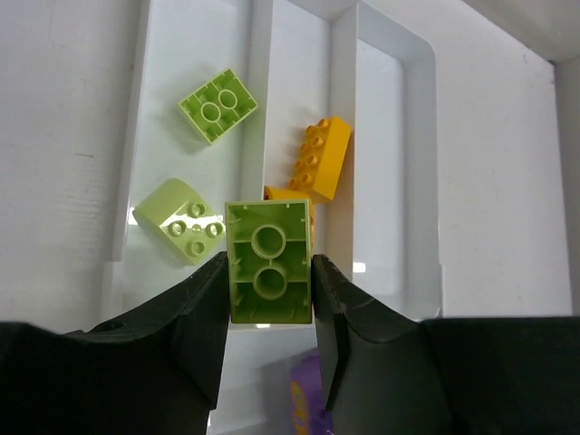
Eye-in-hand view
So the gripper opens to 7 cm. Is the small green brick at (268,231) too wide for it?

No

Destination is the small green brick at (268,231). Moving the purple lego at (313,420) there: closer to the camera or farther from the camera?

Closer

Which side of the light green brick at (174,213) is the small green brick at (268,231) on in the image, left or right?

Right

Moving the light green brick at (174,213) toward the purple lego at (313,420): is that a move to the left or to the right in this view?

Right

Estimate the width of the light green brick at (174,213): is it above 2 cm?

Yes

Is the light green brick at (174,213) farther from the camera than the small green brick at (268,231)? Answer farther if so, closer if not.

Farther

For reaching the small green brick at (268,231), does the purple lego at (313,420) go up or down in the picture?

Up

